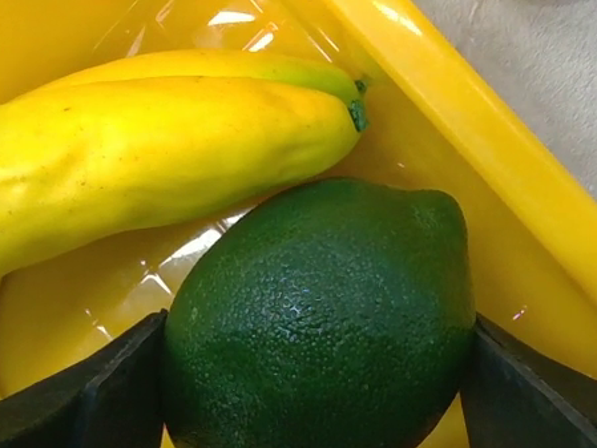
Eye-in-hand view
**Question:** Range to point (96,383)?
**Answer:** 9.8 centimeters

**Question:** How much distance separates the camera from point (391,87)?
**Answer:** 12.8 centimeters

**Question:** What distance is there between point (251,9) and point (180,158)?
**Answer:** 7.5 centimeters

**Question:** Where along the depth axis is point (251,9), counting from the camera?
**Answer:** 16.8 centimeters

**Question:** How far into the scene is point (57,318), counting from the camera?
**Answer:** 18.8 centimeters

